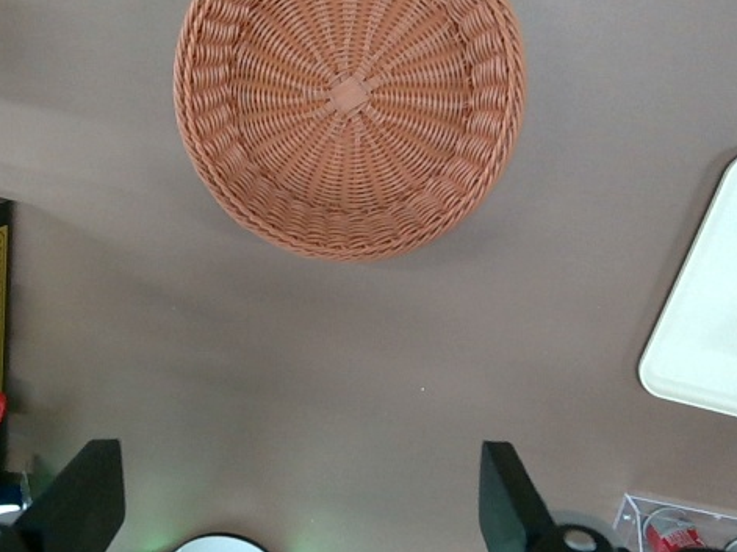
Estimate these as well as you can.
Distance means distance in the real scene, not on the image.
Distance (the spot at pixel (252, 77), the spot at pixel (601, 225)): 0.358 metres
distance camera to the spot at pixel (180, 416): 0.672 metres
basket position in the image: (351, 78)
